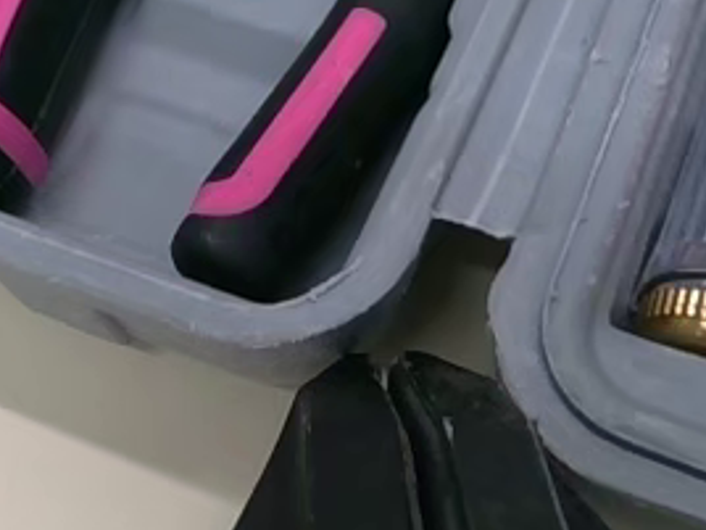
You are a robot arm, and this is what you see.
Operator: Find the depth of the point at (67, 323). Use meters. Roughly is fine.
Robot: It's about 0.11 meters away.
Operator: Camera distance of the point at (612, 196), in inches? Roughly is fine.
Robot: 4 inches, roughly.
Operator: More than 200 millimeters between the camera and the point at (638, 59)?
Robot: no
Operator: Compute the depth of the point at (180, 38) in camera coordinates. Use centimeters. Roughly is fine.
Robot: Maybe 12 centimeters.
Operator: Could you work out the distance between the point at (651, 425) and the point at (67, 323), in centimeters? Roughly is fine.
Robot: It comes to 6 centimeters.
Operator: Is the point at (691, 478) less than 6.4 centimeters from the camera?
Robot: no
